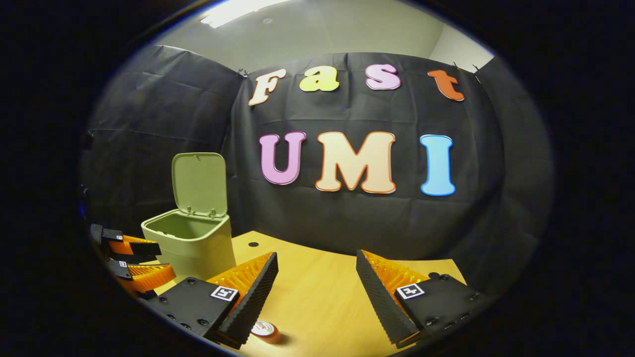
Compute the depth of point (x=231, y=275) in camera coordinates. approx. 95 millimetres
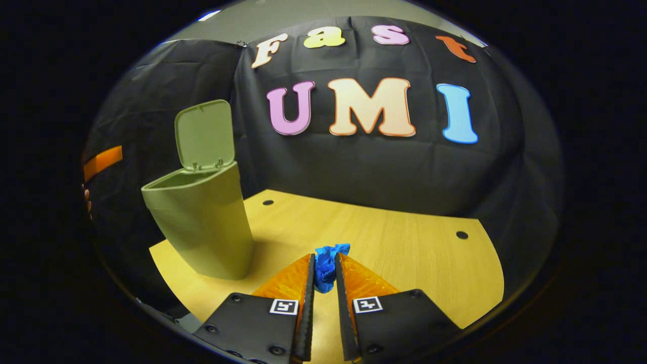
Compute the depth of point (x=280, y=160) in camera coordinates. approx. 805 millimetres
